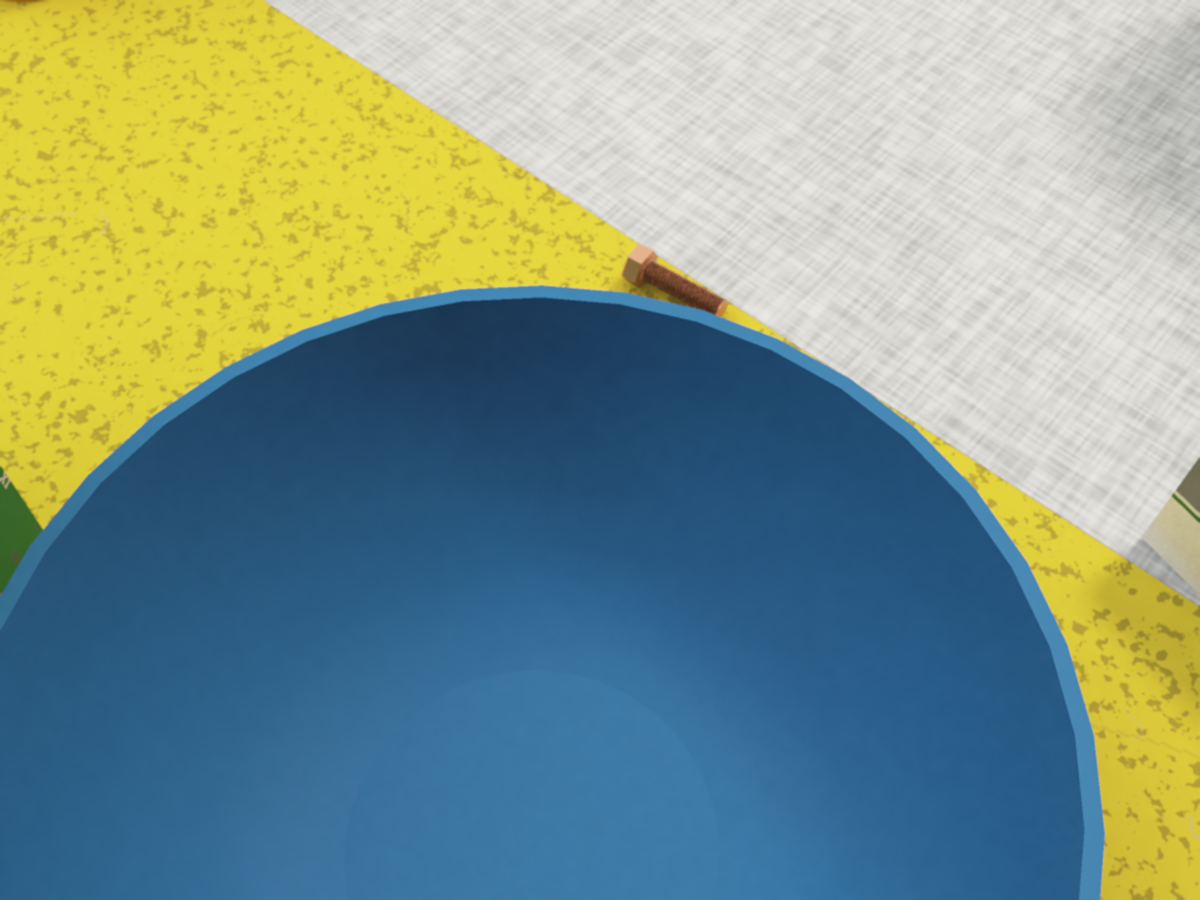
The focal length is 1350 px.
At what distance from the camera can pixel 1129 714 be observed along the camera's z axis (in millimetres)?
280

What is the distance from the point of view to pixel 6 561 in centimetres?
28.6

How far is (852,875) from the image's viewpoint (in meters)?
0.24

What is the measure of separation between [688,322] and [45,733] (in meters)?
0.13

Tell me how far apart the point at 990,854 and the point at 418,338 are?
0.451 ft

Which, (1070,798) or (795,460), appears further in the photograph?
(795,460)

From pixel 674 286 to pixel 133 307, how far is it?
134 mm

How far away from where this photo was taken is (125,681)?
0.793 ft

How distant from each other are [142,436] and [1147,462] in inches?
8.75

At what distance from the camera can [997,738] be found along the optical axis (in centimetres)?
22.9

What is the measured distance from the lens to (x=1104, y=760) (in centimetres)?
27.5

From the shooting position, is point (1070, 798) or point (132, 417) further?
point (132, 417)

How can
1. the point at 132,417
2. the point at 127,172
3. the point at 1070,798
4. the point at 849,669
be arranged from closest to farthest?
the point at 1070,798 < the point at 849,669 < the point at 132,417 < the point at 127,172

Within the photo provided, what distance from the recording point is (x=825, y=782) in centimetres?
25.7

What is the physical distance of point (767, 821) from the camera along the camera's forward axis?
26.0 cm

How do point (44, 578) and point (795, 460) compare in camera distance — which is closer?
point (44, 578)

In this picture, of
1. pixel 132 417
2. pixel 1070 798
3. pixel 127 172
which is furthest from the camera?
pixel 127 172

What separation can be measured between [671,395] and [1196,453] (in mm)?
136

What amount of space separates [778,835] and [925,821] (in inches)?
1.25

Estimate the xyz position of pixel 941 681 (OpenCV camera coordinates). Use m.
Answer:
(0.062, 0.042, 0.243)

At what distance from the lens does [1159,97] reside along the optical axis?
382 mm

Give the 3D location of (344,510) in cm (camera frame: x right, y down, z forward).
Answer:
(-5.1, 1.2, 27.0)

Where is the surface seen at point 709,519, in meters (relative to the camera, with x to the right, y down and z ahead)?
(0.022, 0.014, 0.274)
